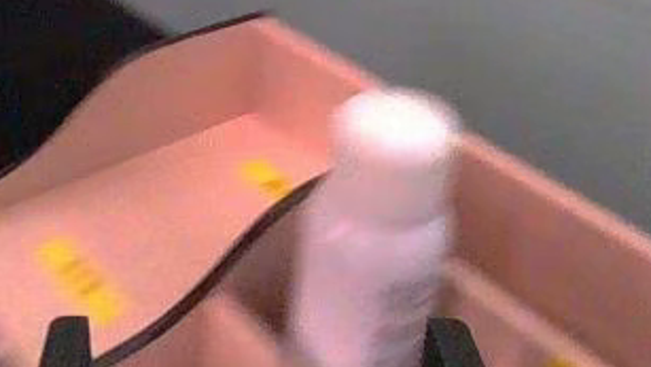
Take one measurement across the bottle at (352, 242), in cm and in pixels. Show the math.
True size ≈ 4.2 cm
Endpoints: (300, 229), (440, 266)
Apparent size = sqrt((440 - 300)^2 + (266 - 229)^2) = 145 px
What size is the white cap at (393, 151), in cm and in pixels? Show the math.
True size ≈ 3.8 cm
Endpoints: (387, 221), (400, 90)
Apparent size = sqrt((400 - 387)^2 + (221 - 90)^2) = 132 px
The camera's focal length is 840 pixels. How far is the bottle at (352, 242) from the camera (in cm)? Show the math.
Distance = focal length * true size / apparent size = 840 * 4.2 / 145 = 24.3 cm
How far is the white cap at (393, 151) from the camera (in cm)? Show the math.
Distance = focal length * true size / apparent size = 840 * 3.8 / 132 = 24.2 cm
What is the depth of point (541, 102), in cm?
44.3
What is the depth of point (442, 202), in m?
0.24
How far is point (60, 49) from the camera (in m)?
0.65
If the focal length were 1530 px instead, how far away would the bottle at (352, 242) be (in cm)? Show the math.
Distance = focal length * true size / apparent size = 1530 * 4.2 / 145 = 44.3 cm
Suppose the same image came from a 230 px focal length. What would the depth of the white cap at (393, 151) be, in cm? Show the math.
Distance = focal length * true size / apparent size = 230 * 3.8 / 132 = 6.6 cm
